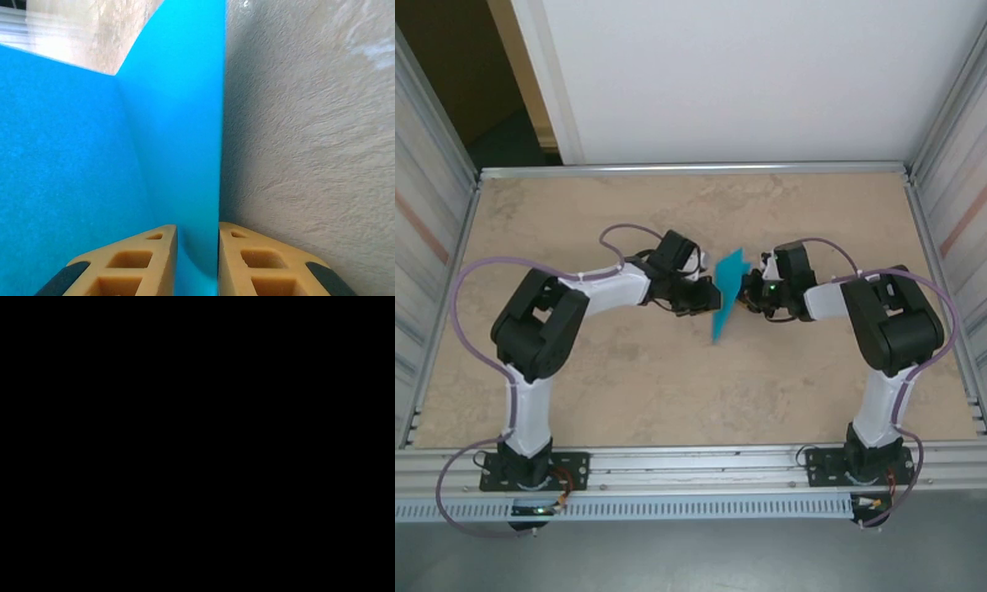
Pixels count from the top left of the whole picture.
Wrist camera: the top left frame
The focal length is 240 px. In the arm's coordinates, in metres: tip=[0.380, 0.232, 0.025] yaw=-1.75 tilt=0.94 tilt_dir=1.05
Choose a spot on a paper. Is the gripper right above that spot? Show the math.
Paper: at (173, 123)
Going straight down, the gripper lands at: (197, 234)
Error right in the picture ≈ -0.012 m
Error up in the picture ≈ 0.042 m
Picture right, in the arm's axes = (cos(yaw), sin(yaw)) = (cos(-1.75), sin(-1.75)) = (-0.178, -0.984)
Picture up, in the arm's axes = (-sin(yaw), cos(yaw)) = (0.984, -0.178)
Move = error right · picture right + error up · picture up = -0.012 · (-0.178, -0.984) + 0.042 · (0.984, -0.178) = (0.043, 0.004) m
Goal = tip + move = (0.380, 0.232) + (0.043, 0.004) = (0.423, 0.236) m
Distance to move = √(0.043² + 0.004²) = 0.043 m
Lined up (within 0.02 m)? 0.043 ≥ 0.02, so no
